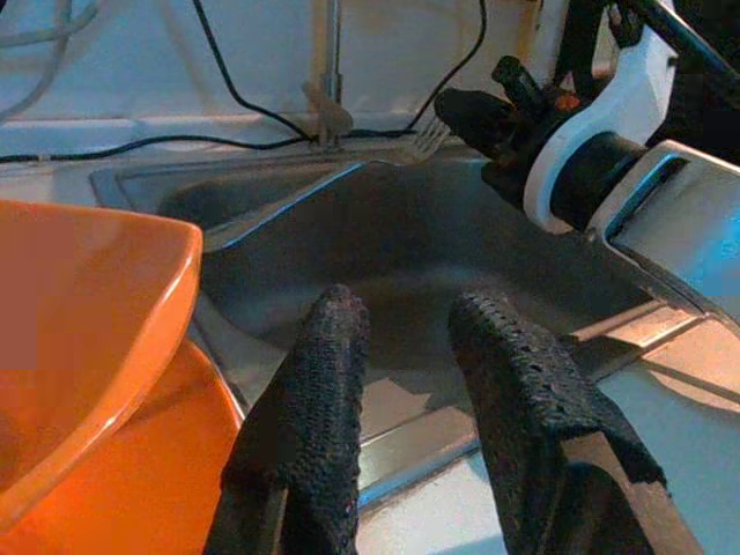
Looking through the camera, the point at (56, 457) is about 0.088 m away.
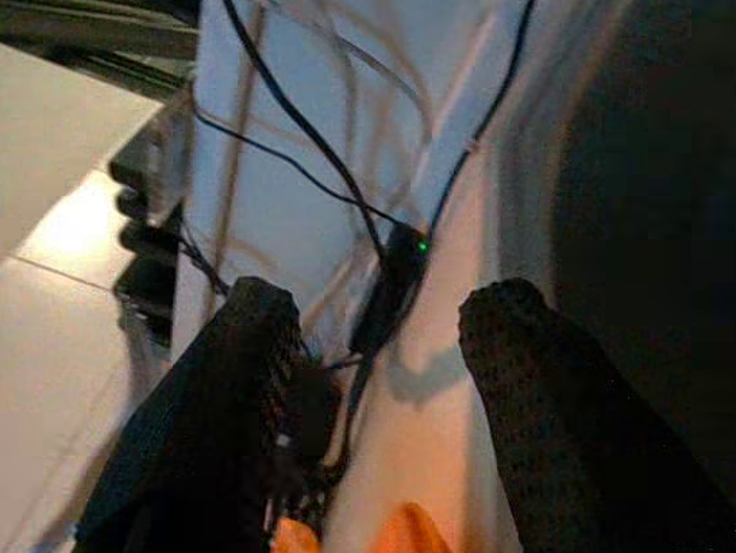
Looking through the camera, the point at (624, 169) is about 0.282 m away.
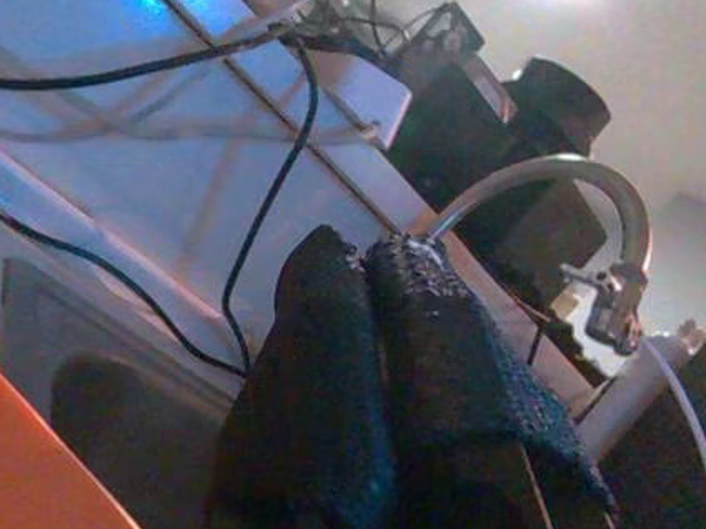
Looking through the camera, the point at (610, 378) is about 0.752 m away.
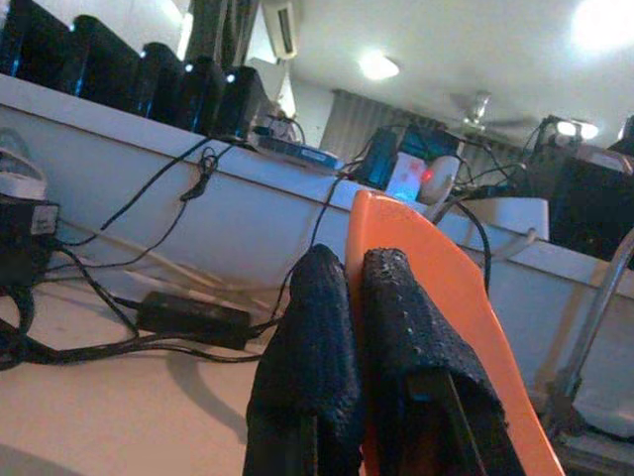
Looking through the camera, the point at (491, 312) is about 0.215 m away.
